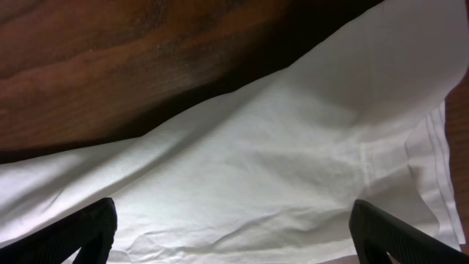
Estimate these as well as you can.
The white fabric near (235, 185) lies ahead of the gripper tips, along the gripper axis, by 5.1 cm.
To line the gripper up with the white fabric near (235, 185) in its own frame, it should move 0.2 cm to the right and 2.3 cm down.
